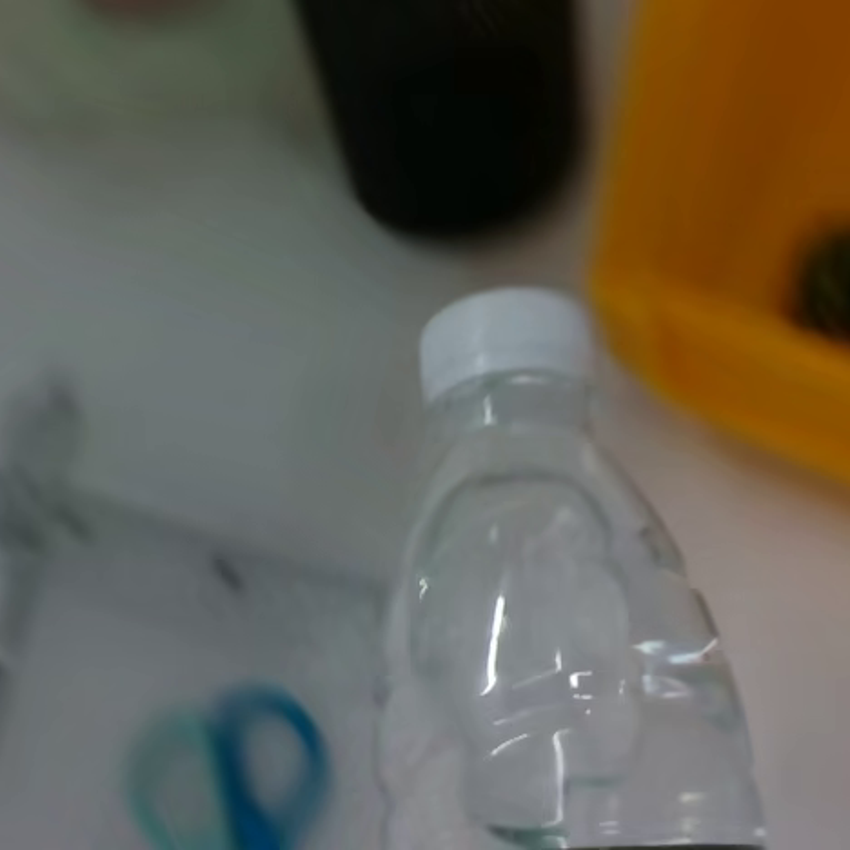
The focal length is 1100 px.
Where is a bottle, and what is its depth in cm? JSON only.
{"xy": [447, 73], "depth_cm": 28.9}
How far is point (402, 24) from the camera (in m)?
0.272
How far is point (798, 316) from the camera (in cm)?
29.4
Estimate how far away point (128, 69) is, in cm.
41.9
